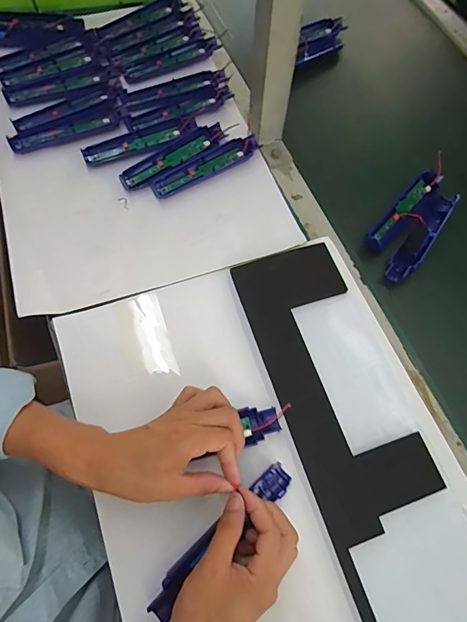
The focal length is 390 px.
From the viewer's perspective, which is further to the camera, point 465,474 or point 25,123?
point 25,123

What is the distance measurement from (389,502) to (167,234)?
0.406 metres

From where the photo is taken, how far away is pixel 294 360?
46.5 cm

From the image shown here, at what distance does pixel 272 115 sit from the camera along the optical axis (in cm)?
56.0

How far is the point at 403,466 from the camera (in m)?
0.417

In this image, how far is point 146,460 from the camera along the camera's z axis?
0.331 m

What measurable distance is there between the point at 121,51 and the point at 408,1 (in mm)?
593

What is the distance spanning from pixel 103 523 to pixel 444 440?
0.384m

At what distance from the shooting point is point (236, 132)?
0.577 meters

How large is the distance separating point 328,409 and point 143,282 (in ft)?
0.878

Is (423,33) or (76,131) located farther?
(423,33)

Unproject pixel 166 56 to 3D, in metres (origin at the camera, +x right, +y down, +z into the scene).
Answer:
(-0.113, -0.429, 0.661)

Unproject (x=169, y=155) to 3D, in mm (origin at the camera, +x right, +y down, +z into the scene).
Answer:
(-92, -226, 570)

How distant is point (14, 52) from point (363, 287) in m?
0.656

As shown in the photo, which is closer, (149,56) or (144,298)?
(144,298)

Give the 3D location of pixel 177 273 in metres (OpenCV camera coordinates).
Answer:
(-0.071, -0.047, 0.501)

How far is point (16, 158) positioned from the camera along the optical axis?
556 mm

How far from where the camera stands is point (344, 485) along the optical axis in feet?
1.330

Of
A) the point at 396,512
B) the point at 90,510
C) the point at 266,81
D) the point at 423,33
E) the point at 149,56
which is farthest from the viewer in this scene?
the point at 423,33

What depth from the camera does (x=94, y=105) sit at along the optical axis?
59.6 centimetres

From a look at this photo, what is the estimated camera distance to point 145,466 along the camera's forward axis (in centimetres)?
33.0

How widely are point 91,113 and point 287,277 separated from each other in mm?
387

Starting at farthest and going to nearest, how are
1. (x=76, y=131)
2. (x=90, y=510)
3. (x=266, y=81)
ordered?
(x=76, y=131) > (x=266, y=81) > (x=90, y=510)
